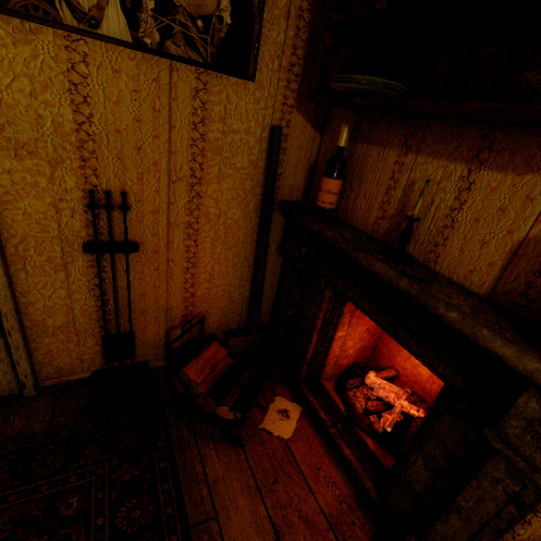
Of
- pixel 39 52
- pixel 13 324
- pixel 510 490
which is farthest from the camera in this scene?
pixel 13 324

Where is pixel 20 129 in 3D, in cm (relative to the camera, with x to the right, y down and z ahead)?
(-100, -56, 122)

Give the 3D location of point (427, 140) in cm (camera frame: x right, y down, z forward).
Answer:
(64, -53, 121)

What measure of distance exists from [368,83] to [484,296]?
88 cm

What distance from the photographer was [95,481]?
1376mm

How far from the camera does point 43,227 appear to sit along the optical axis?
4.61 feet

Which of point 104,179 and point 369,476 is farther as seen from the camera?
point 369,476

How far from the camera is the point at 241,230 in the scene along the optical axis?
1.86 m

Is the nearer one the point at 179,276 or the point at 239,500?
the point at 239,500

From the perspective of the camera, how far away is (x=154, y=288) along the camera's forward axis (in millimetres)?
1790

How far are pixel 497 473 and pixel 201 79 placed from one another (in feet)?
6.24

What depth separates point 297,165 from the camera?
1819 millimetres

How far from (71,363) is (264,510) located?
1375 mm

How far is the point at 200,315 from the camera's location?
203 centimetres

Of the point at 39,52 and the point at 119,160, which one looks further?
the point at 119,160

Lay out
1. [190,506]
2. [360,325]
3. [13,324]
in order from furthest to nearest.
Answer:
[360,325], [13,324], [190,506]

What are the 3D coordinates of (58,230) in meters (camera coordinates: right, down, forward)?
(-1.02, -0.19, 1.44)

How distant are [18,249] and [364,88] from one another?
5.46 feet

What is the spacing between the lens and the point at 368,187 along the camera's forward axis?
150 cm

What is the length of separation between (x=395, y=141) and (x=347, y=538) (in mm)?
1849

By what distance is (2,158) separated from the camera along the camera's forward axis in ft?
4.06

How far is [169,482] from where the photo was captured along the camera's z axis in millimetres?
1424

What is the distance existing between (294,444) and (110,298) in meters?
1.37
